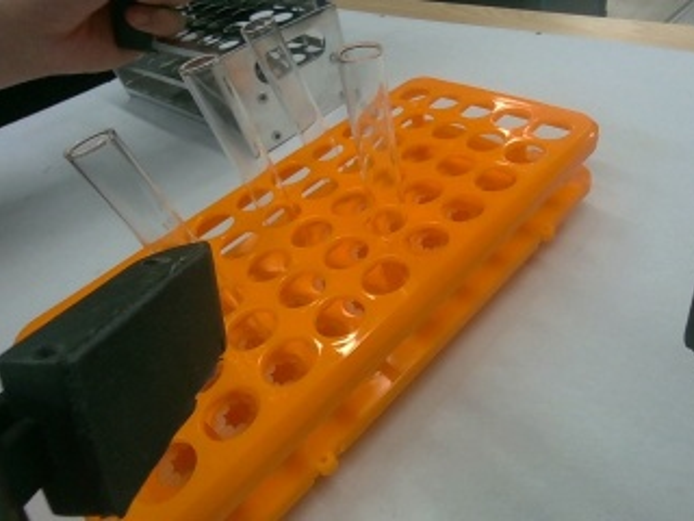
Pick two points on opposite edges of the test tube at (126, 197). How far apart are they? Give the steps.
Actual span ≈ 1.4 cm
Edge pixels: (114, 208), (149, 179)
Span in the image = √((149 - 114)² + (208 - 179)²) = 45 px
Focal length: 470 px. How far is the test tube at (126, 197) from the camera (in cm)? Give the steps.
Depth = focal length × actual span / span in the image = 470 × 1.4 / 45 = 14.6 cm
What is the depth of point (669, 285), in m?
0.207
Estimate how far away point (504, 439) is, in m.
0.172
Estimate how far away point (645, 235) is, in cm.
23.1
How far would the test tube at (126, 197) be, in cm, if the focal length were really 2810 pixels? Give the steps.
Depth = focal length × actual span / span in the image = 2810 × 1.4 / 45 = 87.4 cm
